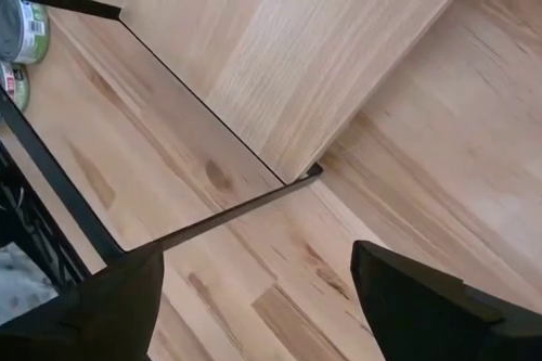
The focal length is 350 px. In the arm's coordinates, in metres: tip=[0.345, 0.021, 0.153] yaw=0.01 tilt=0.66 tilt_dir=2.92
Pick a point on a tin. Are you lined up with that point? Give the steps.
Tin: at (16, 16)
Spot straight below the gripper: (390, 182)
Gap right in the picture ≈ -0.395 m
Gap up in the picture ≈ 0.154 m
Picture right, in the arm's axes = (cos(yaw), sin(yaw)) = (cos(0.01), sin(0.01)) = (1.000, 0.010)
Picture up, in the arm's axes = (-sin(yaw), cos(yaw)) = (-0.010, 1.000)
Move = gap right × picture right + gap up × picture up = -0.395 × (1.000, 0.010) + 0.154 × (-0.010, 1.000) = (-0.397, 0.150) m
Goal = tip + move = (0.345, 0.021) + (-0.397, 0.150) = (-0.052, 0.171) m
Length of the move = √((-0.397)² + 0.150²) = 0.424 m
Lined up (within 0.02 m)? 0.424 ≥ 0.02, so no
